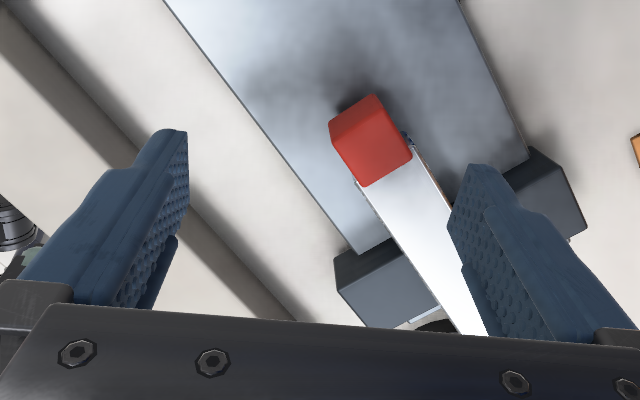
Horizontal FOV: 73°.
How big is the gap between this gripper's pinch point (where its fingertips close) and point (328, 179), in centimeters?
5.7

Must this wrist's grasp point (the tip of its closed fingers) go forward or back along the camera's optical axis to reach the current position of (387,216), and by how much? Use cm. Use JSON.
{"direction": "forward", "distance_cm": 3.7}

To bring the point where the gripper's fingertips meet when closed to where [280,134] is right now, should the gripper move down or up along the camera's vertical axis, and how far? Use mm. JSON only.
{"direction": "up", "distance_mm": 24}

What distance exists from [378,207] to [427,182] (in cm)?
2.3

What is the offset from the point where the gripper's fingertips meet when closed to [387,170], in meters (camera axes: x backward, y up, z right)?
(-0.017, 0.005, 0.024)

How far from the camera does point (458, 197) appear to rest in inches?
6.04

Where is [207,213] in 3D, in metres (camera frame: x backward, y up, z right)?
(-0.235, -0.007, -0.061)

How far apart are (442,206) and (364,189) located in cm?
3.6

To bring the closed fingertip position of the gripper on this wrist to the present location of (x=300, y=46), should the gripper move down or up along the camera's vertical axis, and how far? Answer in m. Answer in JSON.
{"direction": "up", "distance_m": 0.058}

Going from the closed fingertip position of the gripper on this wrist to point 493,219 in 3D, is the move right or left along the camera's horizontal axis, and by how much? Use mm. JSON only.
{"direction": "right", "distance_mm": 47}

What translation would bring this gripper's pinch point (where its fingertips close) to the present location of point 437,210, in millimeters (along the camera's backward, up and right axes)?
(-37, -11, 49)

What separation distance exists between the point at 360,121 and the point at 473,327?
128 mm

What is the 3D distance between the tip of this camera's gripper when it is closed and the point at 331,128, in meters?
0.032

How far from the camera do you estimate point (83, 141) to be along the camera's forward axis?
18.4 centimetres

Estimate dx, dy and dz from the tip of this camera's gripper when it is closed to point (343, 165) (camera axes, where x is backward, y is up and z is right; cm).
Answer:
(-5.4, 1.0, 0.9)

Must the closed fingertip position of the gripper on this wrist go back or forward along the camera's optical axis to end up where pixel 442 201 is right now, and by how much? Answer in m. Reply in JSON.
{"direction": "forward", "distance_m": 0.035}

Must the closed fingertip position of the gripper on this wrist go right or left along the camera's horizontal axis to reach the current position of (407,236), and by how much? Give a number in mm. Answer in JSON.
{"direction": "right", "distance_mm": 37}

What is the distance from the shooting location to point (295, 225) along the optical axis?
0.788 feet

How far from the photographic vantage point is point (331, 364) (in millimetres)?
61

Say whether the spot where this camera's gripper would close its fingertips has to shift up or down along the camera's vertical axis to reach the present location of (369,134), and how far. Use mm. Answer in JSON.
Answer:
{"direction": "up", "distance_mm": 18}
